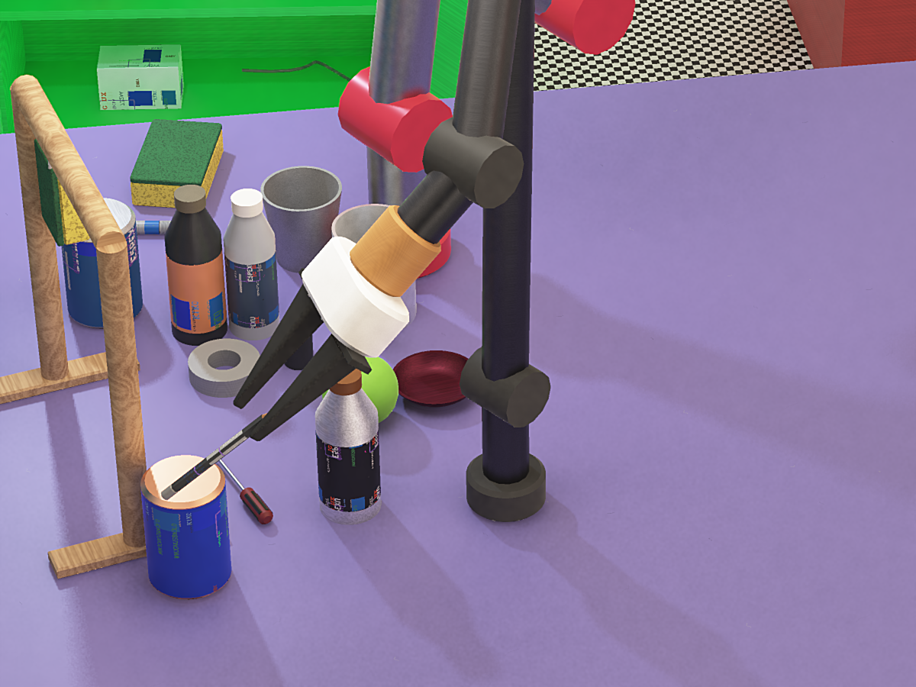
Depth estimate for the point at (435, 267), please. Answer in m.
About 3.43 m
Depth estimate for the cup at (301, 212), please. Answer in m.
About 3.39 m
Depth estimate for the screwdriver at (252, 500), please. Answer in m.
About 3.13 m
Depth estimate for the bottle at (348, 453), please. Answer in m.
About 3.07 m
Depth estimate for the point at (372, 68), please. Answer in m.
About 3.33 m
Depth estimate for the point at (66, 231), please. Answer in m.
About 3.12 m
